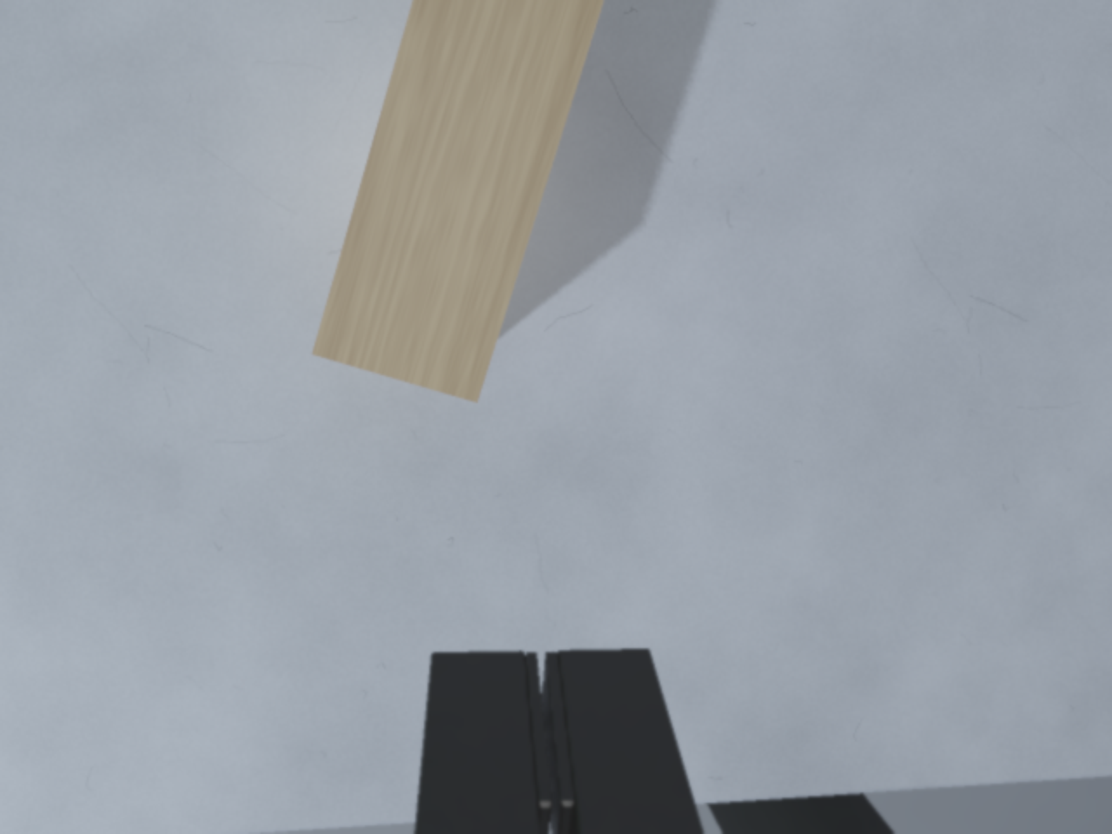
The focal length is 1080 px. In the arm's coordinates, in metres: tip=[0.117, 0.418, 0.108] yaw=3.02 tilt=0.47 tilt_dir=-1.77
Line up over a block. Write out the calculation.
Block: at (454, 188)
Spot straight below the gripper: (457, 415)
Offset right in the picture ≈ -0.002 m
Offset up in the picture ≈ 0.051 m
Picture right, in the arm's axes = (cos(yaw), sin(yaw)) = (cos(3.02), sin(3.02)) = (-0.993, 0.121)
Picture up, in the arm's axes = (-sin(yaw), cos(yaw)) = (-0.121, -0.993)
Move = offset right · picture right + offset up · picture up = -0.002 · (-0.993, 0.121) + 0.051 · (-0.121, -0.993) = (-0.004, -0.051) m
Goal = tip + move = (0.117, 0.418) + (-0.004, -0.051) = (0.113, 0.367) m
Distance to move = √((-0.004)² + (-0.051)²) = 0.051 m
Lined up before the move (within 0.02 m)? 0.051 ≥ 0.02, so no
